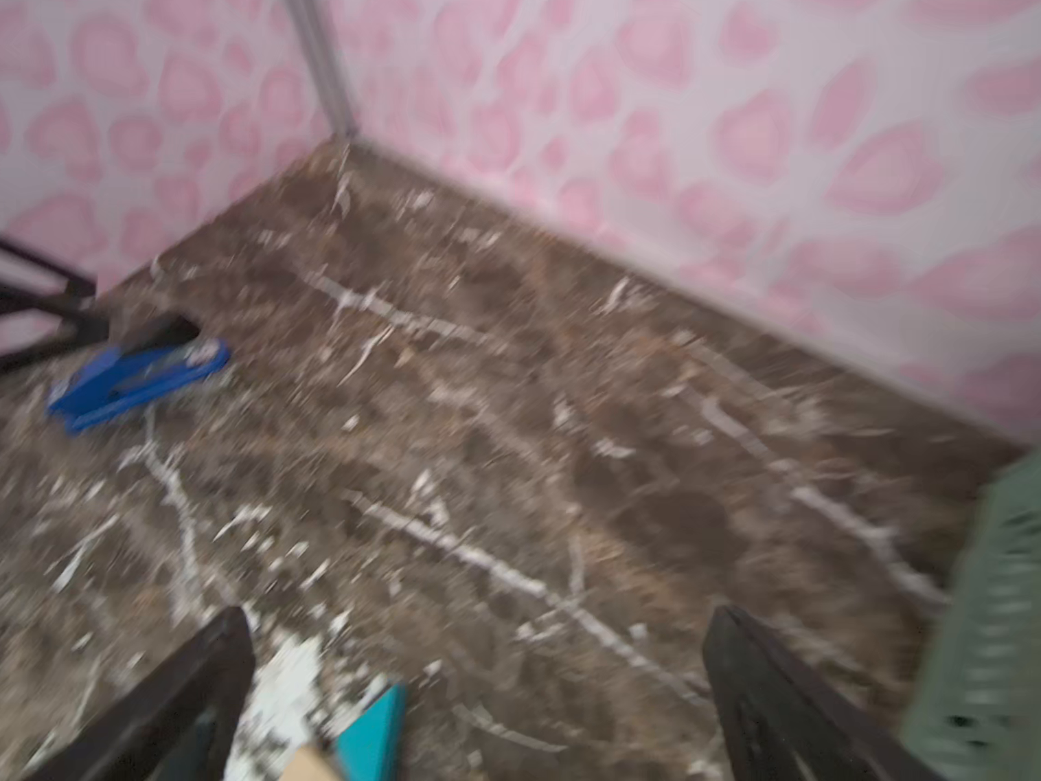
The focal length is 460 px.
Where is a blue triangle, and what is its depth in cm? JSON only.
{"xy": [369, 742], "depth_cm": 25.6}
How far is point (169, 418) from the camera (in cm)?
42.3
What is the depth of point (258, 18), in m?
0.551
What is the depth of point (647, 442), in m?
0.358
